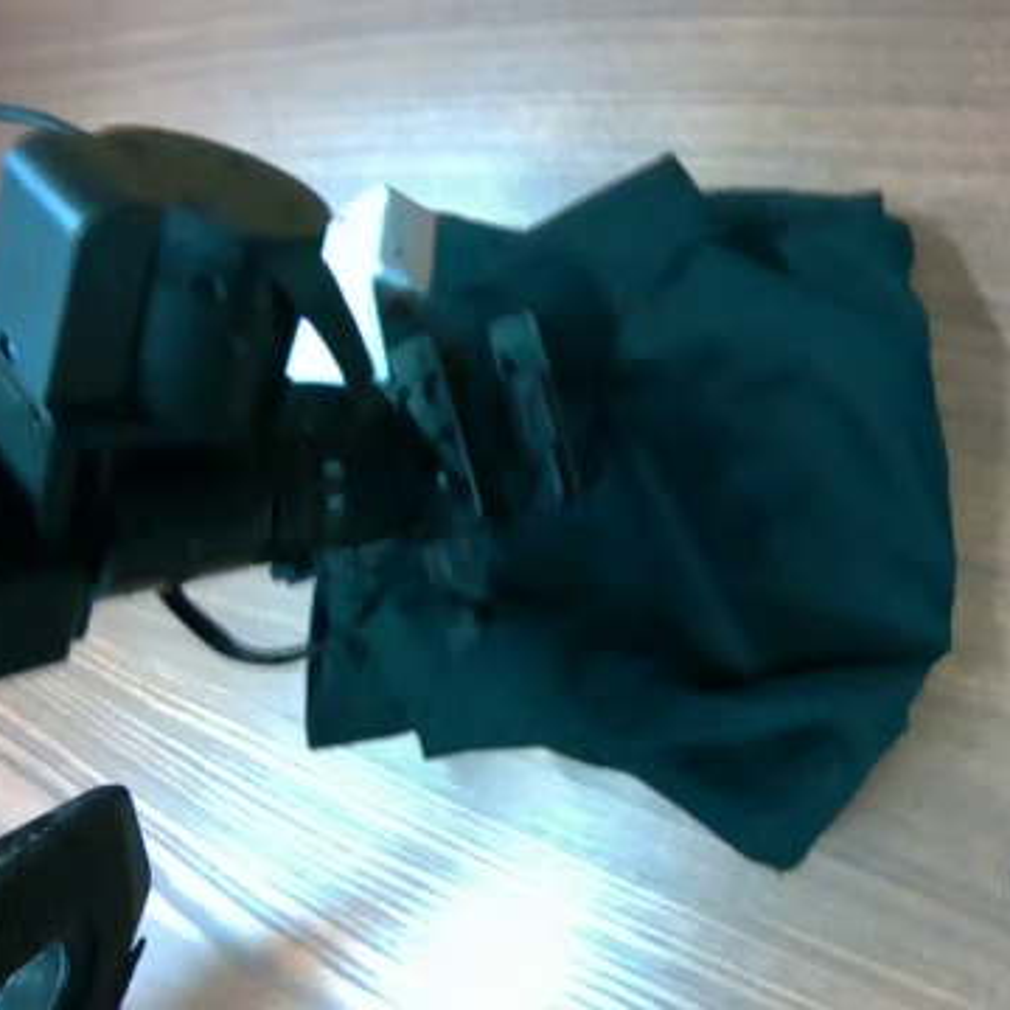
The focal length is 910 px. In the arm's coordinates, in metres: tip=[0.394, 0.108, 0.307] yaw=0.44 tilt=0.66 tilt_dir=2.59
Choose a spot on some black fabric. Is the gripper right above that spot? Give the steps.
Black fabric: at (685, 629)
Going straight down, the gripper lands at: (885, 667)
Offset right in the picture: about -0.080 m
Offset up in the picture: about 0.013 m
Picture right, in the arm's axes = (cos(yaw), sin(yaw)) = (cos(0.44), sin(0.44)) = (0.905, 0.426)
Picture up, in the arm's axes = (-sin(yaw), cos(yaw)) = (-0.426, 0.905)
Move = offset right * picture right + offset up * picture up = -0.080 * (0.905, 0.426) + 0.013 * (-0.426, 0.905) = (-0.078, -0.022) m
Target = tip + move = (0.394, 0.108) + (-0.078, -0.022) = (0.316, 0.086) m
Length of the move = sqrt((-0.078)^2 + (-0.022)^2) = 0.081 m
Lined up (within 0.02 m)? 0.081 >= 0.02, so no
